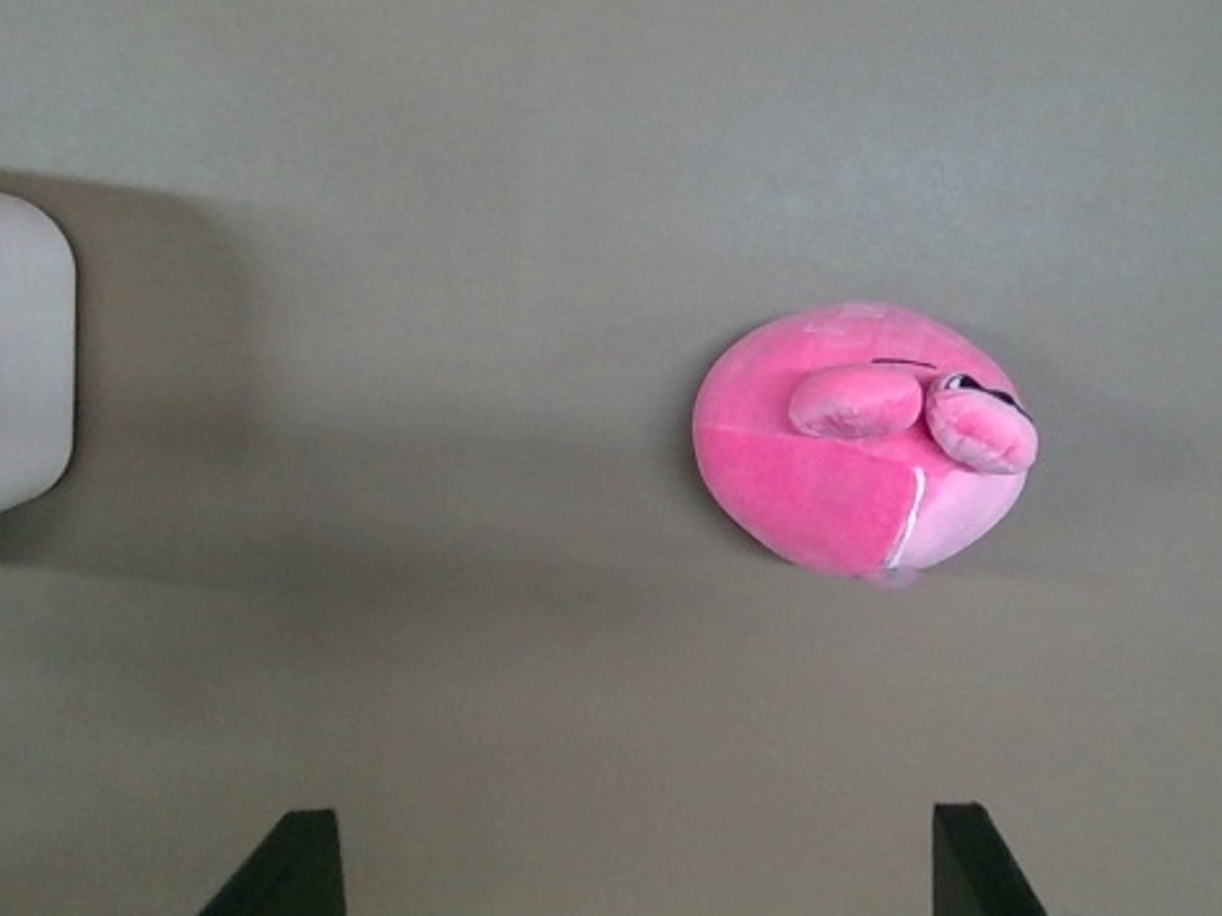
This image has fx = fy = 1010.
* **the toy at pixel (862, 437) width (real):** 165 mm.
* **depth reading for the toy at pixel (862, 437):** 477 mm.
